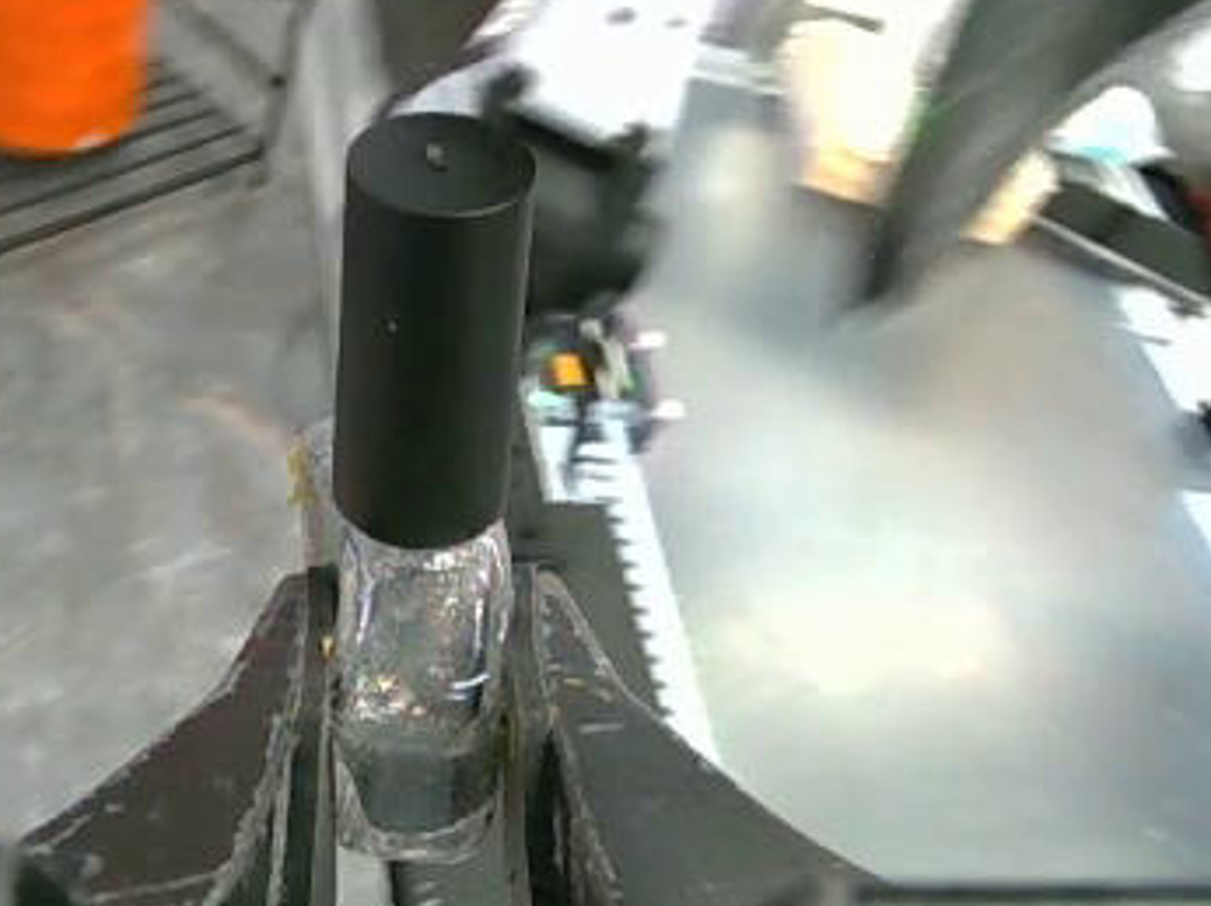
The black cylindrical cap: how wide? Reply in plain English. I'd say 1.5 cm.
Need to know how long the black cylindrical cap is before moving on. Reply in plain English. Somewhere around 3.7 cm.
